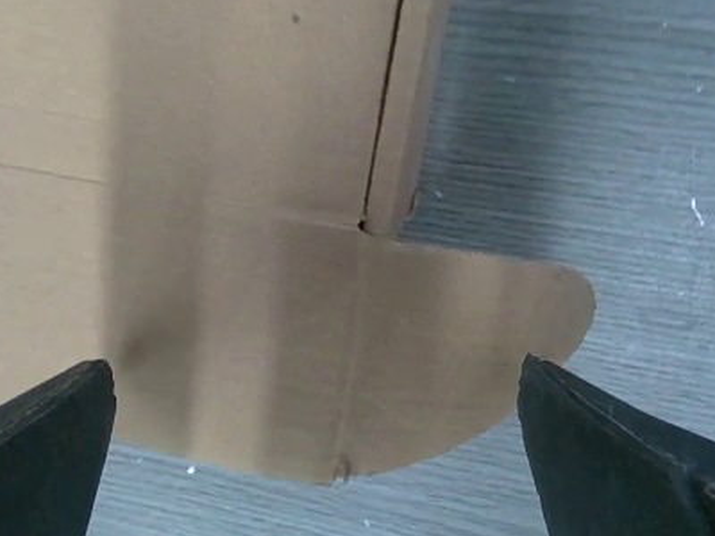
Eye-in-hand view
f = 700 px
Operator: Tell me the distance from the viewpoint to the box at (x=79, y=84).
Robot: About 13.8 centimeters
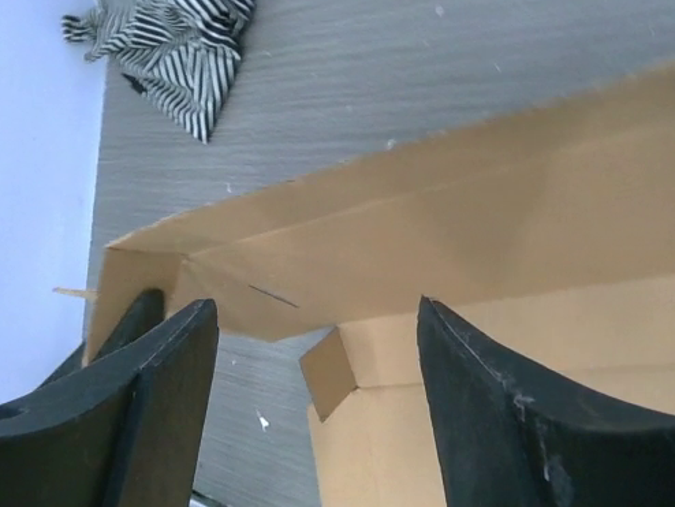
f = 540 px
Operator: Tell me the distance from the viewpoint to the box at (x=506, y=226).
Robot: About 27.5 centimeters
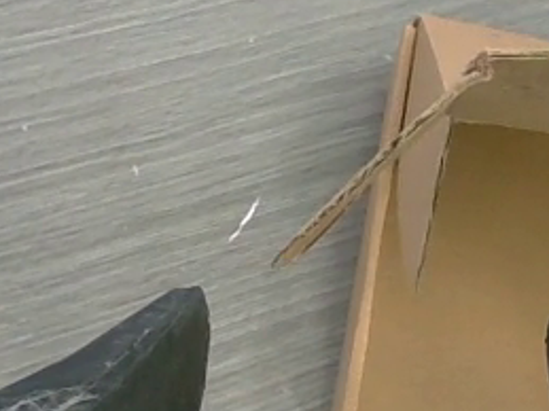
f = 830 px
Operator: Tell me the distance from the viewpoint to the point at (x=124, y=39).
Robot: About 41.9 centimeters
